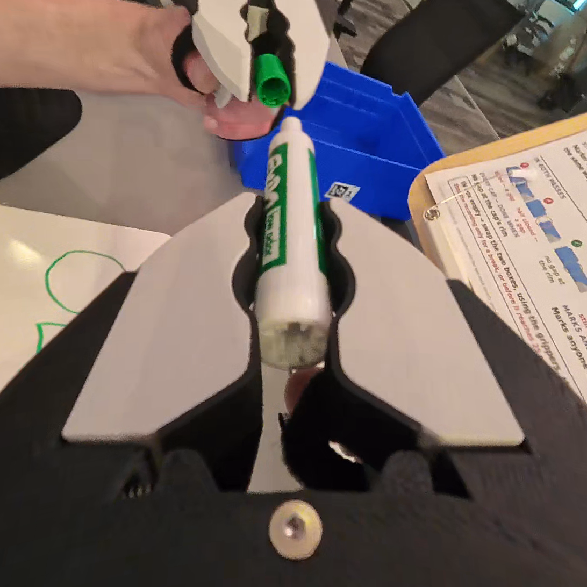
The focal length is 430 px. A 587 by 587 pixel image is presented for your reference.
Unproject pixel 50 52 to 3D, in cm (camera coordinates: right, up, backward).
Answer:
(-20.0, 20.0, -33.1)

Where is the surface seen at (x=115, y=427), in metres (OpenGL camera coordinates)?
(-0.026, -0.019, -0.068)

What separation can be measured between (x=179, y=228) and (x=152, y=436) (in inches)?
15.83

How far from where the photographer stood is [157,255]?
0.099m

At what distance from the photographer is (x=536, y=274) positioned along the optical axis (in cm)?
30.3

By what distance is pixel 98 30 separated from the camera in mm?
322

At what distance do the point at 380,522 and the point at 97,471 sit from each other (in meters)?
0.038

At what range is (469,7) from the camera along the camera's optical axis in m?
1.169

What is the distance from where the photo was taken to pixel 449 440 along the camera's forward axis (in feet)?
0.221

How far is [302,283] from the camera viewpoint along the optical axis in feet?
0.320

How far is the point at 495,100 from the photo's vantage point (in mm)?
4020

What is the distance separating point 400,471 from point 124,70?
0.380 m

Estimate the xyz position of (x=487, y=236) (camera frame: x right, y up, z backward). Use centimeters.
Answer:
(14.9, 4.7, -32.7)

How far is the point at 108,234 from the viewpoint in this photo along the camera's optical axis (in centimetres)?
40.3

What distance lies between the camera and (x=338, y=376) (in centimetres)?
7.5
